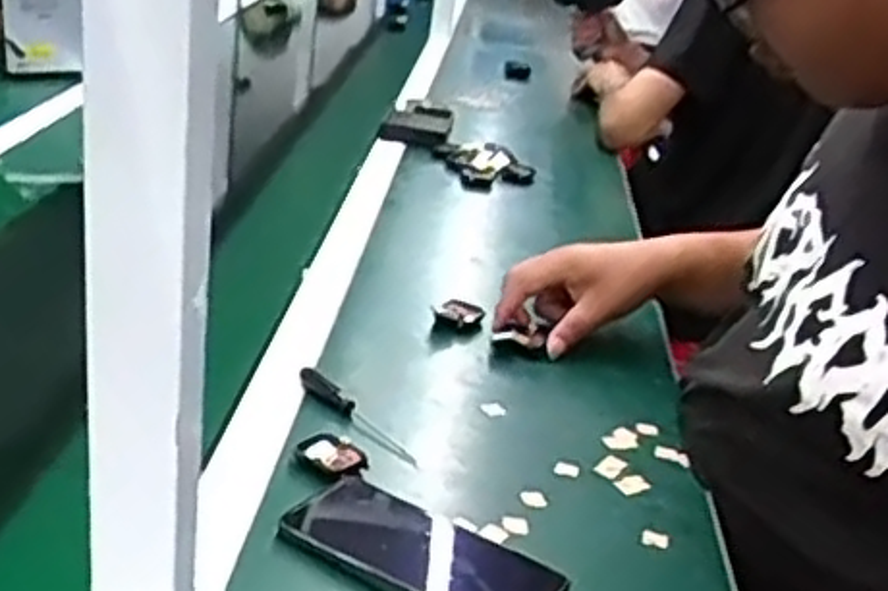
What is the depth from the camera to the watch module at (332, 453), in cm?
74.0
